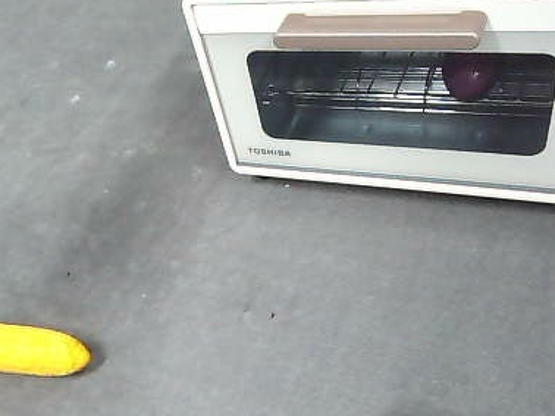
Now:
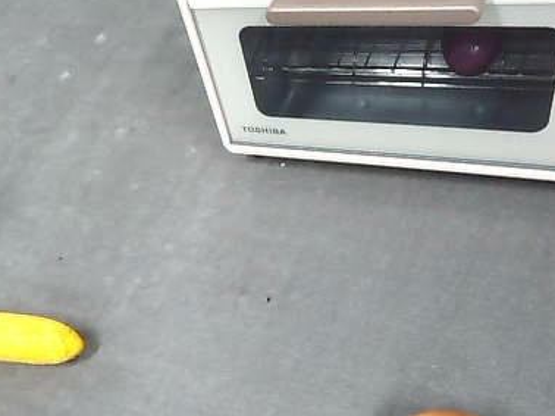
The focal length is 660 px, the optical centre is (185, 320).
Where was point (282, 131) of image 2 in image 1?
[287, 153]
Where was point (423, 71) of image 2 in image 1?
[424, 96]
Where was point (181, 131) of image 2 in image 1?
[188, 153]
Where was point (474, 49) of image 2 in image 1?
[474, 75]
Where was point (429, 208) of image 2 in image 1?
[430, 228]
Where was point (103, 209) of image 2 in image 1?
[111, 227]
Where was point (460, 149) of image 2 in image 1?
[460, 171]
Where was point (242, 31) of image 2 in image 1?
[250, 55]
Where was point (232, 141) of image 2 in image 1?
[238, 162]
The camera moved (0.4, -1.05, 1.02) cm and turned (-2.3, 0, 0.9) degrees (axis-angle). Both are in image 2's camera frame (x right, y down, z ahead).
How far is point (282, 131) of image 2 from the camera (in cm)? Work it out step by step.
Same point in image 1: (287, 153)
Lens distortion: small
With the camera's turn undone = (287, 153) rotated by (2.3, 0, -0.9) degrees = (285, 123)
Disparity in y = 123 − 131 = -8 px, too small to triangulate
Estimated depth ≈ 57.1 cm
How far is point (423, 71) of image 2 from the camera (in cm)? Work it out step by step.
Same point in image 1: (424, 96)
Lens distortion: small
With the camera's turn undone = (424, 96) rotated by (2.3, 0, -0.9) degrees = (424, 62)
Disparity in y = 62 − 71 = -9 px, too small to triangulate
Estimated depth ≈ 47.2 cm
